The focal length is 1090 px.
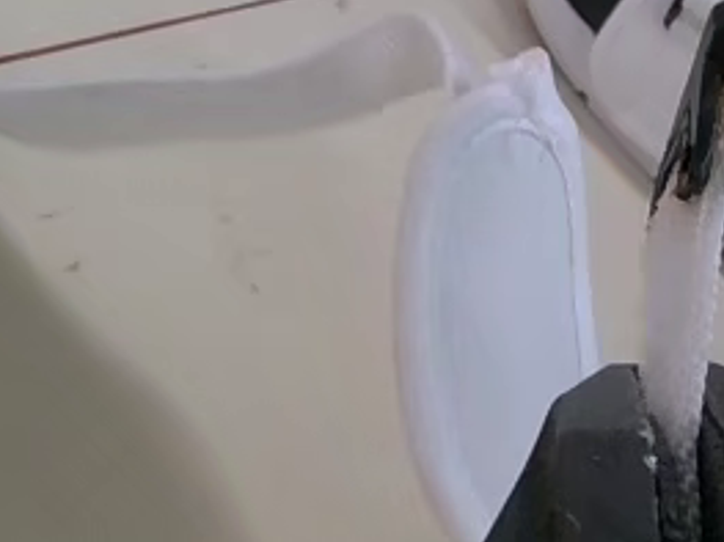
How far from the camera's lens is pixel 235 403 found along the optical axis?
7.99 inches

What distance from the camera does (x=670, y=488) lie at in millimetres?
72

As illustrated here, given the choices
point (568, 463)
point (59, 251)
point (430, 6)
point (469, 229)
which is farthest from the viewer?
point (430, 6)

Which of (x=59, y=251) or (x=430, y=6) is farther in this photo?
(x=430, y=6)

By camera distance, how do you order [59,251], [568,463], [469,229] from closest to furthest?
[568,463] → [469,229] → [59,251]

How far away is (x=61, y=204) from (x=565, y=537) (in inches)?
6.47

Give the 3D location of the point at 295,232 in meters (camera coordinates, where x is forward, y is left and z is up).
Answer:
(0.240, 0.013, 0.008)

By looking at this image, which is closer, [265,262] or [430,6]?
[265,262]

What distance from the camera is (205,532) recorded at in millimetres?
182

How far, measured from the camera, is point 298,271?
0.233m

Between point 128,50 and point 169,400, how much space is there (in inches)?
3.54

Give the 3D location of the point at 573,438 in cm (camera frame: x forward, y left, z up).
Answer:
(7.3, -1.4, -1.1)

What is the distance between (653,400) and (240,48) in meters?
0.215

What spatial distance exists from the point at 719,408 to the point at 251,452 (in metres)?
0.132

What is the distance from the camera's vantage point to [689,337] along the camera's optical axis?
0.075m

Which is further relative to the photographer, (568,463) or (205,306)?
(205,306)

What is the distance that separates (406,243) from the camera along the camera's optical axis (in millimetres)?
140

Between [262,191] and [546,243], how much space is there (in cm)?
10.4

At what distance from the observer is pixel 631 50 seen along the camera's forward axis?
0.344 metres

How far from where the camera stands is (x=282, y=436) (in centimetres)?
20.4

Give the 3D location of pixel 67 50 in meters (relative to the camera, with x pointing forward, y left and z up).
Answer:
(0.240, 0.059, 0.045)

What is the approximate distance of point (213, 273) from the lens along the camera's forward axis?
22.0 centimetres

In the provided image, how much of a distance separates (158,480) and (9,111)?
0.260 feet
